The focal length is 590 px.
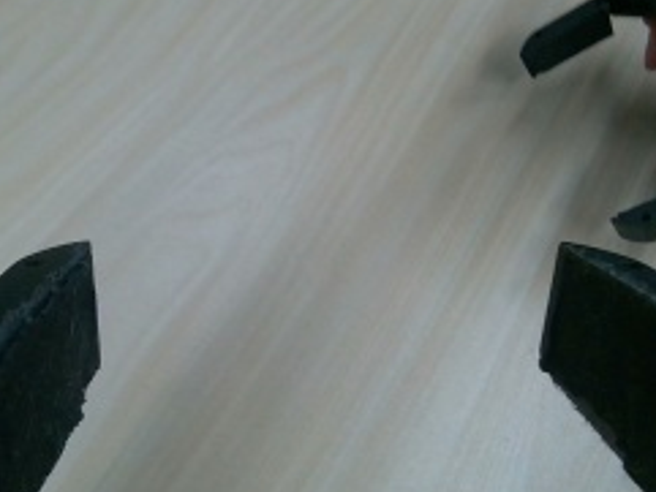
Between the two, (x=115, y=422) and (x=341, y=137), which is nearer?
(x=115, y=422)

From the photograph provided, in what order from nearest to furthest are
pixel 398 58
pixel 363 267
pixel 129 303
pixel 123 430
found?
pixel 123 430 < pixel 129 303 < pixel 363 267 < pixel 398 58

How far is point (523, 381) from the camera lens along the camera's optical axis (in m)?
0.252

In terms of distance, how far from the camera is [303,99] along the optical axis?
0.970 feet

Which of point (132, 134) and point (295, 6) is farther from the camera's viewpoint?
point (295, 6)

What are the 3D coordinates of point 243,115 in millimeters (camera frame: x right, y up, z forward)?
(-41, 64, 285)

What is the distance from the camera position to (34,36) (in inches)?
11.10

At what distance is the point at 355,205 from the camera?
27.4cm

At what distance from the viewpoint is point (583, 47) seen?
300 mm

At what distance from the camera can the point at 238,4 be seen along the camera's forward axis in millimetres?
317

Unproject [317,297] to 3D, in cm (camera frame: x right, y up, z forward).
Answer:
(-0.5, -2.2, 25.0)

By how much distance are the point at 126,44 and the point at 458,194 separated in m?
0.181

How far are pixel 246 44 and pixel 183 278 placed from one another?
0.135 meters

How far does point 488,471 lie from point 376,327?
0.225 ft

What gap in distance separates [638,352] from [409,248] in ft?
0.612

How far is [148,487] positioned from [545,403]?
159 mm

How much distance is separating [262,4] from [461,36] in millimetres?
111

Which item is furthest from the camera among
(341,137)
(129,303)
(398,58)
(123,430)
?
(398,58)

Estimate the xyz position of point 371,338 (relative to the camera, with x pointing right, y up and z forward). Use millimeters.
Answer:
(17, -38, 247)

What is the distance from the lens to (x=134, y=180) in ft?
0.847

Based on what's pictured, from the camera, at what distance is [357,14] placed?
0.328 meters

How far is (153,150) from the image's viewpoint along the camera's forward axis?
0.875ft

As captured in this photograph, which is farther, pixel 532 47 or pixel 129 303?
pixel 532 47
